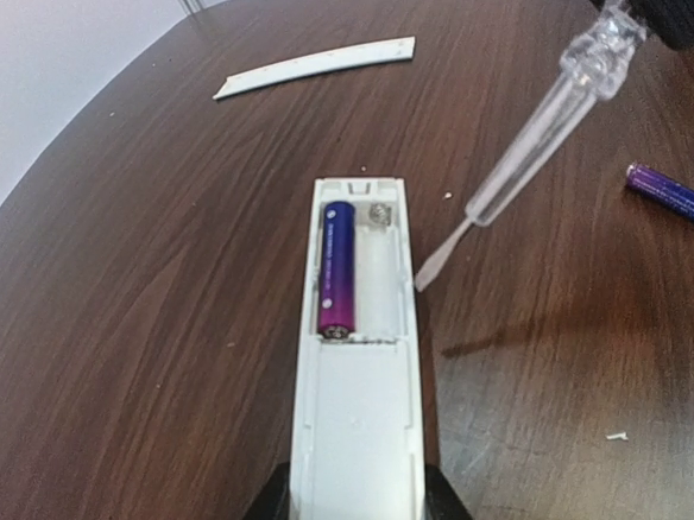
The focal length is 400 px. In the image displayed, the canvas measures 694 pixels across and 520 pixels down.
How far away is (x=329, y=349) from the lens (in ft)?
0.310

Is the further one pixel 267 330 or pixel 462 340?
pixel 267 330

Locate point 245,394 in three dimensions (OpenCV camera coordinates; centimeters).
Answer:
(-3.4, 4.5, 12.6)

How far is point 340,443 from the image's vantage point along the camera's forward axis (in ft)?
0.265

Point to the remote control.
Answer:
(360, 430)

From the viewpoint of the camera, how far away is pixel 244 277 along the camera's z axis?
0.518 ft

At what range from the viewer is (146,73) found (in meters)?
0.431

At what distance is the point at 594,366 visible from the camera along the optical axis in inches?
3.78

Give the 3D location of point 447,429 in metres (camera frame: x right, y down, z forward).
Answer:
(0.028, 0.046, 0.101)

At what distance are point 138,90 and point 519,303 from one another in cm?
45.4

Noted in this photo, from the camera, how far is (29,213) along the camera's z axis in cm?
31.3

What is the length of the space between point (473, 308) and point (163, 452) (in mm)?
119

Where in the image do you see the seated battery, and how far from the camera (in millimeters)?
(338, 268), 108 millimeters

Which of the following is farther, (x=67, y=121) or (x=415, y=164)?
(x=67, y=121)

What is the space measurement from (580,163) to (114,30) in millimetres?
691

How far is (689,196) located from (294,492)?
6.14 inches

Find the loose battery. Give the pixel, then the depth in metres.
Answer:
(672, 198), 0.110 metres

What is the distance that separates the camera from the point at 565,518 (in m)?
0.076

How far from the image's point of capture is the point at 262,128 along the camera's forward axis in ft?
0.740
